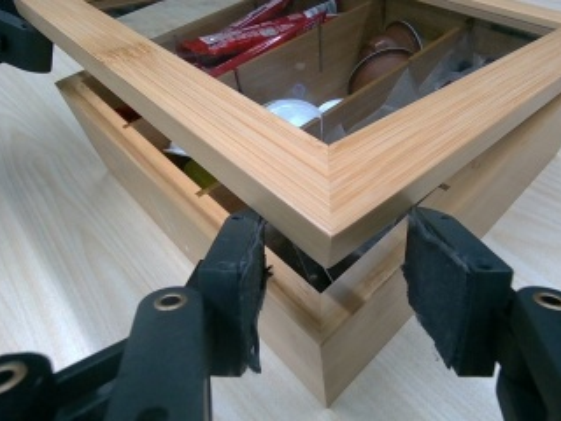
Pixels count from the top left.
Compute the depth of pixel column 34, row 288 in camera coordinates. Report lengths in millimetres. 230 mm
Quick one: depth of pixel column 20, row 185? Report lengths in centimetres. 29.3 cm
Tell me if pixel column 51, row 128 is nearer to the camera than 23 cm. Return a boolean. False
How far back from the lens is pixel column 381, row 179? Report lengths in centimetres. 8.6 cm
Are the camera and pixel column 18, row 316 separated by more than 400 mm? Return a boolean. False
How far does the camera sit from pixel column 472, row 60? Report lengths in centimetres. 23.8 cm
